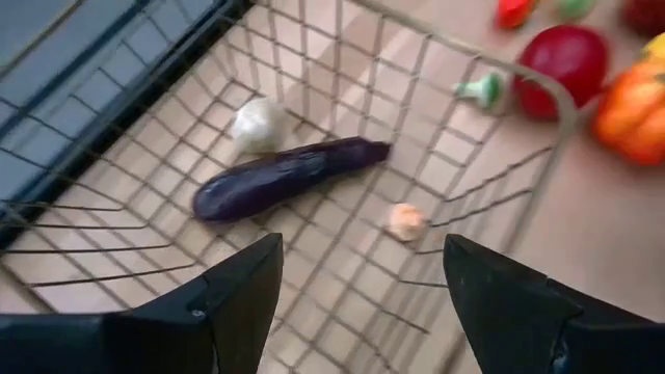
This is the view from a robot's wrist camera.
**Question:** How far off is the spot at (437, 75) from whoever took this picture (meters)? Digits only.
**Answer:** 0.317

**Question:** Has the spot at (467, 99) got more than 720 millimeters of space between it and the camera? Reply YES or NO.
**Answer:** NO.

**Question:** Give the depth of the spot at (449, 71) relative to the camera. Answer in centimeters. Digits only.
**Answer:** 31.7

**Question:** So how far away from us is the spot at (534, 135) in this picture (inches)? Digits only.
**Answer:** 11.4

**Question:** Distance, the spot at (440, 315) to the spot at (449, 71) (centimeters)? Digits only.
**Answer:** 21.9

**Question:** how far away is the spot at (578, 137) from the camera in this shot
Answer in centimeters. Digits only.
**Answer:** 28.7

